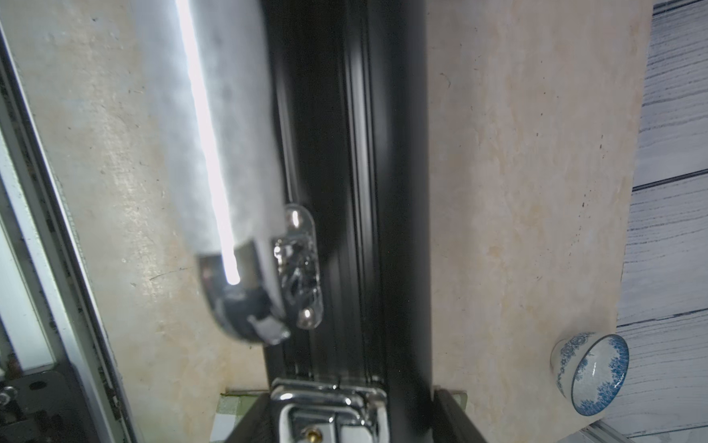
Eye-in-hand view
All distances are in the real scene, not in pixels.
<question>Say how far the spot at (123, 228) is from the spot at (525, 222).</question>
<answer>Around 442 millimetres, point to point.</answer>
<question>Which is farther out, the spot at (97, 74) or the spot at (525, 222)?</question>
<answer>My answer is the spot at (525, 222).</answer>
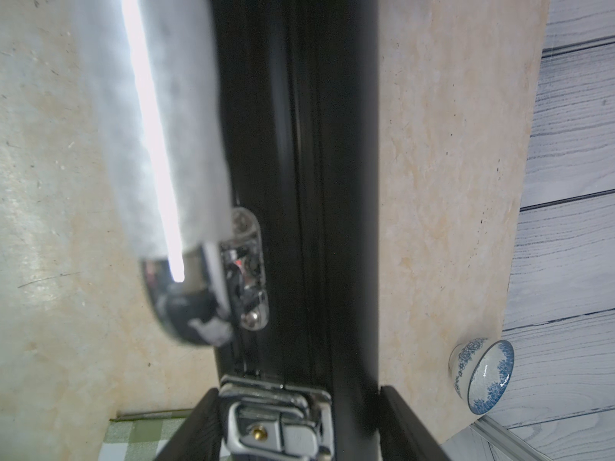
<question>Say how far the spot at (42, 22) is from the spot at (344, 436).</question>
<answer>Around 276 millimetres, point to point.</answer>
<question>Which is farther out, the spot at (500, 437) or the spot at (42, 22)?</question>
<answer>My answer is the spot at (500, 437).</answer>
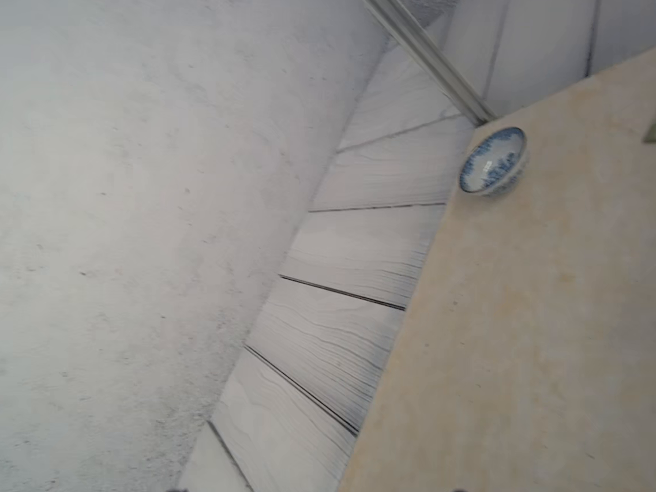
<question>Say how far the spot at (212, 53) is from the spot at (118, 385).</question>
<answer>Around 491 millimetres, point to point.</answer>
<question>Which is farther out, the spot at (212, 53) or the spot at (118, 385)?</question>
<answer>My answer is the spot at (212, 53).</answer>
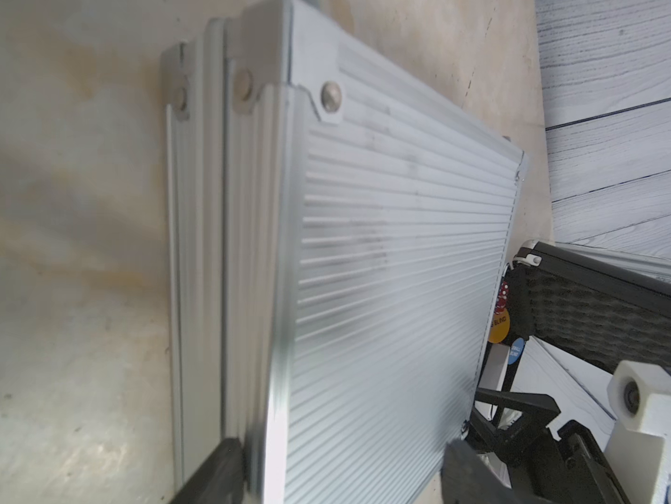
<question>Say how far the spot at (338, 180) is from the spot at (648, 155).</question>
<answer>Around 619 millimetres, point to point.</answer>
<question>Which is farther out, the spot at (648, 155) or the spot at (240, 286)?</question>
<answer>My answer is the spot at (648, 155).</answer>
